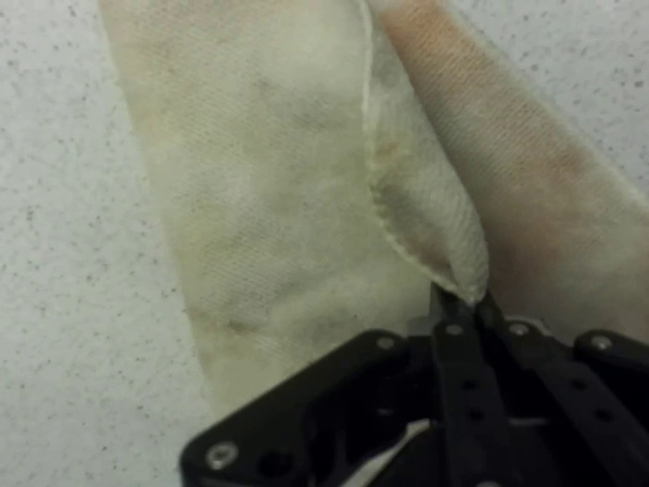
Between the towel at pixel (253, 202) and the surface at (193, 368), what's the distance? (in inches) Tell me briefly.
Close to 3.2 inches.
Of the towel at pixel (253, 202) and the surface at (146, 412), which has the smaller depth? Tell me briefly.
The towel at pixel (253, 202) is the nearer one.
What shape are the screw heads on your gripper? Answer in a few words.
Small and round
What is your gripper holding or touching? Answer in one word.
Cloth
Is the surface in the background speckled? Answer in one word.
Yes
